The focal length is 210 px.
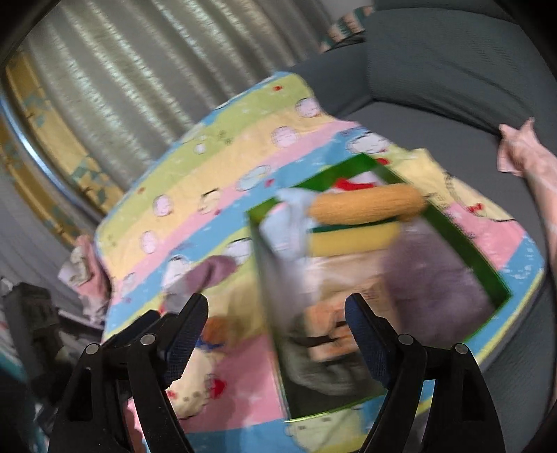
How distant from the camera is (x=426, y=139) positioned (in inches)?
13.78

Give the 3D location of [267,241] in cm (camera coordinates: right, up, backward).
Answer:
(-1.3, -0.5, -31.4)

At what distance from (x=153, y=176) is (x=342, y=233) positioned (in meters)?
0.672

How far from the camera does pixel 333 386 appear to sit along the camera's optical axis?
133mm

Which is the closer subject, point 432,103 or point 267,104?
point 432,103

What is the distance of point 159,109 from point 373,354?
1142 mm

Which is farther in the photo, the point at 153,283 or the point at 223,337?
the point at 153,283

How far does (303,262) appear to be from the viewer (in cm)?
28.3

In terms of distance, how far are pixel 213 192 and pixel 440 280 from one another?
2.042ft

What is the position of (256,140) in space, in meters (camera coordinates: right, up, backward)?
(-0.061, 0.293, -0.597)

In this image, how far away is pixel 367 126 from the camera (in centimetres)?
49.1

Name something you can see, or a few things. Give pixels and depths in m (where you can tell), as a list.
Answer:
- green box (484, 275)
- knitted corn cob (366, 204): 0.159 m
- purple cloth (432, 279): 0.158 m
- pale blue cloth (289, 223): 0.241 m
- striped cartoon blanket (216, 195): 0.621 m
- yellow sponge (352, 240): 0.194 m

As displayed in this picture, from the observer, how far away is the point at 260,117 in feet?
1.887

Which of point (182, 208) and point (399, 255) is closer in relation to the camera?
point (399, 255)

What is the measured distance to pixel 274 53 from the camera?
2.655 ft

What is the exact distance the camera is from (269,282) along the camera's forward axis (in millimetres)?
239

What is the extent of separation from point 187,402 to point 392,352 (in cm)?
33.1

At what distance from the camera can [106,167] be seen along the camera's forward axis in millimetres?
810
